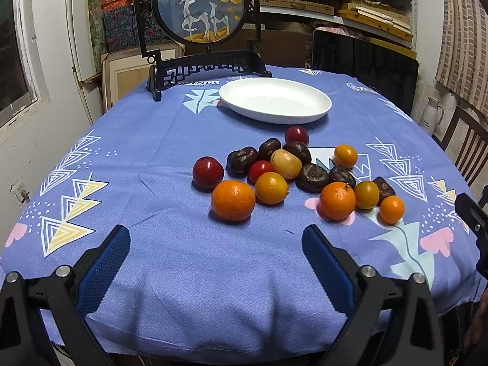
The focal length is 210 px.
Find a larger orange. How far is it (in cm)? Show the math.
Position in the image: (232, 199)
Endpoints: (211, 195), (254, 206)
Span in the image = √((254 - 211)² + (206 - 195)²) = 44 px
True span ≈ 4.4 cm
Depth = focal length · true span / span in the image = 210 · 4.4 / 44 = 21.0 cm
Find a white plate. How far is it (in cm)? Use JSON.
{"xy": [268, 100], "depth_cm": 48.2}
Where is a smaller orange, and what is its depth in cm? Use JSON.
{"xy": [346, 157], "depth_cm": 26.9}
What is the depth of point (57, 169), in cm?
29.8
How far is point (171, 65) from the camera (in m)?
0.562
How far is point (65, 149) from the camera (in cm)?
113.7
